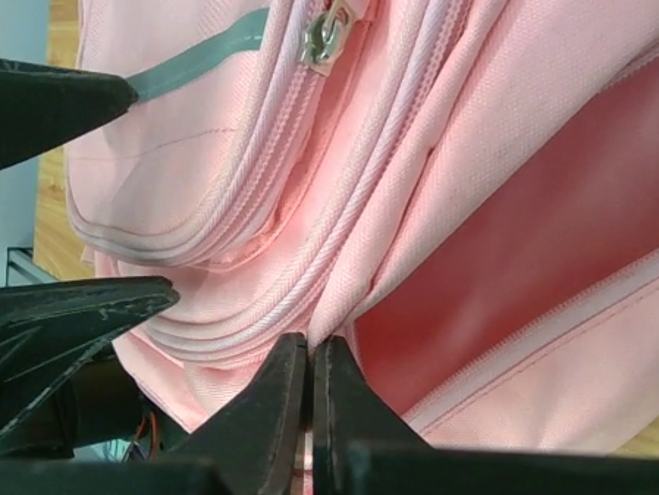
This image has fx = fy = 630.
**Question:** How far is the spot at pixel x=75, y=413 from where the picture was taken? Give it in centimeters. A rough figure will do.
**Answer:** 43 cm.

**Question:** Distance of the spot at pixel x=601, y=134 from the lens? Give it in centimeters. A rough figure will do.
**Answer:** 22 cm.

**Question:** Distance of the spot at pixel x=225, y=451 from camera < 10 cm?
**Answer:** Yes.

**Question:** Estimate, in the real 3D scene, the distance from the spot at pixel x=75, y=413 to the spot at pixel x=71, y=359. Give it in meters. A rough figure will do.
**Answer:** 0.28 m.

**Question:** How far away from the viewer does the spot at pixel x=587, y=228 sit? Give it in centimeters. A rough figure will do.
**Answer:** 23 cm.

